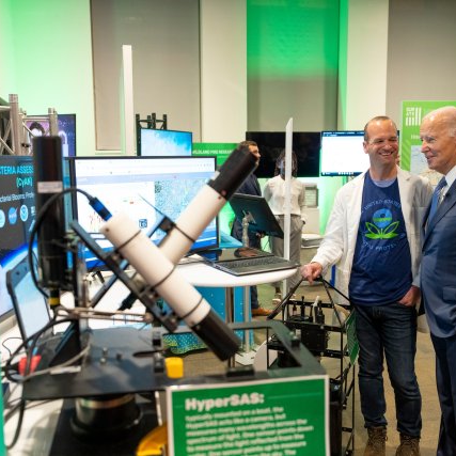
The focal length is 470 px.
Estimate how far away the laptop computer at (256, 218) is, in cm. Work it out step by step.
Edges: (232, 196), (282, 238)
Physical span ≈ 36.0 cm
Span in the image = √((282 − 232)² + (238 − 196)²) = 65 px
Depth = focal length × physical span ÷ span in the image = 470 × 36.0 ÷ 65 = 260.3 cm
